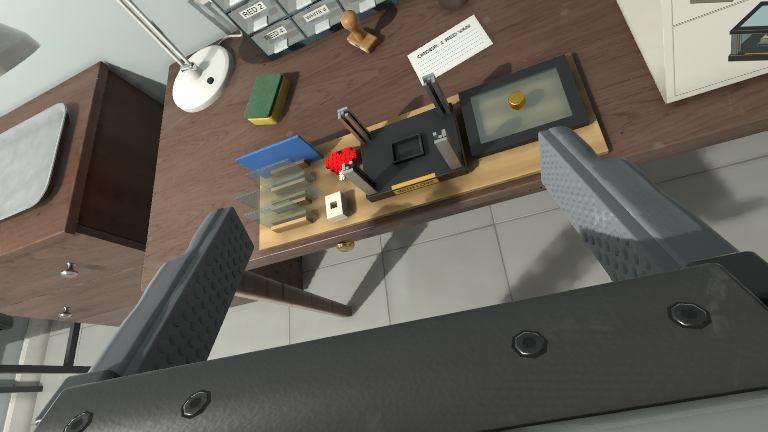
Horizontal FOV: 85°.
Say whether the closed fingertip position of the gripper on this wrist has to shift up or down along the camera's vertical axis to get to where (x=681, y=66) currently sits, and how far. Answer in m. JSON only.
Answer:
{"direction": "up", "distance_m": 0.168}

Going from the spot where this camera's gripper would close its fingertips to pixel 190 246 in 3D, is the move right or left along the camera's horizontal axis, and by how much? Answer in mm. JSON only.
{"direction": "left", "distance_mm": 64}

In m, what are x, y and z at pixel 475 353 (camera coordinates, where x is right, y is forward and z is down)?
(0.013, 0.058, 0.019)

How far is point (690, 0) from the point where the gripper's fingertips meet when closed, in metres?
0.497

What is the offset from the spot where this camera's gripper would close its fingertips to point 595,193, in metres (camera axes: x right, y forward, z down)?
(0.052, -0.049, 0.003)

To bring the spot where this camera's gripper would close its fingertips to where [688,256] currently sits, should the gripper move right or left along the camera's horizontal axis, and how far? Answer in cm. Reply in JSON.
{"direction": "right", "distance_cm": 5.7}

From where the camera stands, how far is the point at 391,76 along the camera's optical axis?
72.9cm

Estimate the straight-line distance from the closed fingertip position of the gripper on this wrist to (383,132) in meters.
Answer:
0.522

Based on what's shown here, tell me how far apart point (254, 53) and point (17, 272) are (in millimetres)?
803

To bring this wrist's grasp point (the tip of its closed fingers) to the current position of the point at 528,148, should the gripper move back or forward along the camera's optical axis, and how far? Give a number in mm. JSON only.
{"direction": "forward", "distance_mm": 420}

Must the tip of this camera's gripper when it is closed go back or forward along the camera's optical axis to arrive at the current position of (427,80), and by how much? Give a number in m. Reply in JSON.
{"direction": "forward", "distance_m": 0.408}

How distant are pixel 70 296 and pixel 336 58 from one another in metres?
1.104

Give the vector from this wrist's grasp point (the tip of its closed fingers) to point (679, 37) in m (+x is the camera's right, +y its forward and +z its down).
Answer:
(0.335, 0.320, -0.194)

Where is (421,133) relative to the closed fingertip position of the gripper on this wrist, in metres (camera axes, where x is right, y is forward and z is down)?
(0.056, 0.477, -0.117)

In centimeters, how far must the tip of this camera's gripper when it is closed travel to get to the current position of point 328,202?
51.4

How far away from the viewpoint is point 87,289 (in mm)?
1207

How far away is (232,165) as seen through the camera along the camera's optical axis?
823 mm

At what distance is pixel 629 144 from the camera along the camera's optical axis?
528mm

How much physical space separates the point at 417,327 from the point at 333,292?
4.869 ft

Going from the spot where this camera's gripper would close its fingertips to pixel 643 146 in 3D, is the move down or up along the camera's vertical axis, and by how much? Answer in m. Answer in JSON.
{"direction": "up", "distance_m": 0.079}
